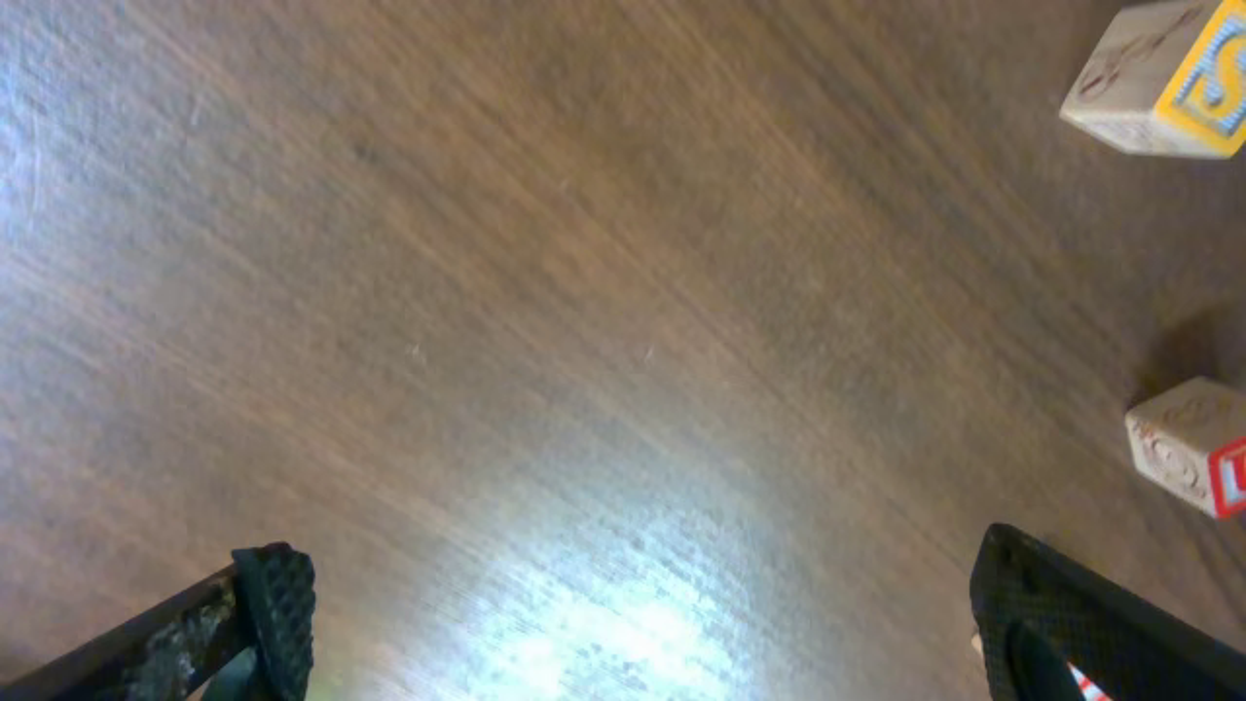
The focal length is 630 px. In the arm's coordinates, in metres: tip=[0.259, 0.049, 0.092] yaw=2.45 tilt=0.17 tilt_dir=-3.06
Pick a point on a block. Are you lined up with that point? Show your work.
Block: at (1188, 425)
Where the gripper would land: (580, 348)
Offset right in the picture ≈ 0.203 m
Offset up in the picture ≈ -0.028 m
Picture right, in the arm's axes = (cos(yaw), sin(yaw)) = (cos(2.45), sin(2.45)) = (-0.770, 0.638)
Picture up, in the arm's axes = (-sin(yaw), cos(yaw)) = (-0.638, -0.770)
Move = offset right · picture right + offset up · picture up = 0.203 · (-0.770, 0.638) + (-0.028) · (-0.638, -0.770) = (-0.138, 0.151) m
Target = tip + move = (0.259, 0.049) + (-0.138, 0.151) = (0.121, 0.200) m
Length of the move = √((-0.138)² + 0.151²) = 0.205 m
Lined up (within 0.02 m)? 0.205 ≥ 0.02, so no
